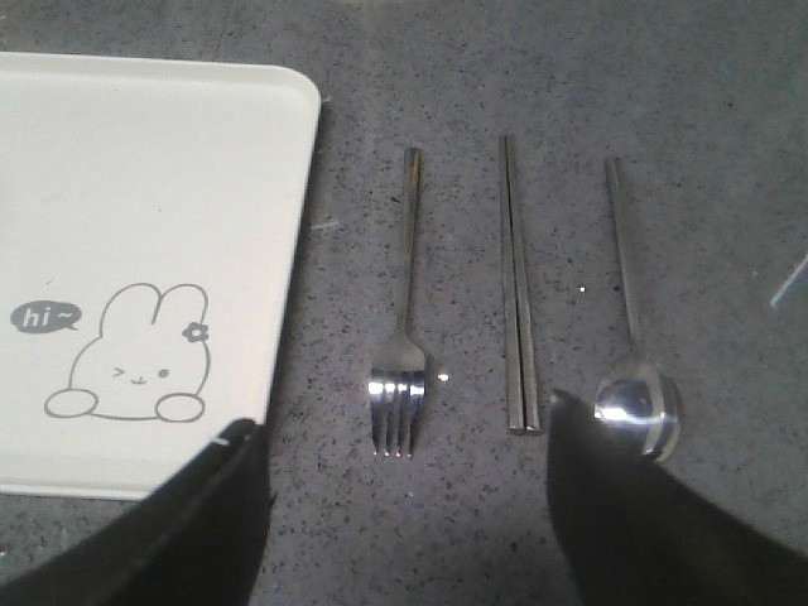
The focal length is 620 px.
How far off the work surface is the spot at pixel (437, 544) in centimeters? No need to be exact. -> 0 cm.
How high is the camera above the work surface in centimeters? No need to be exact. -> 25 cm.
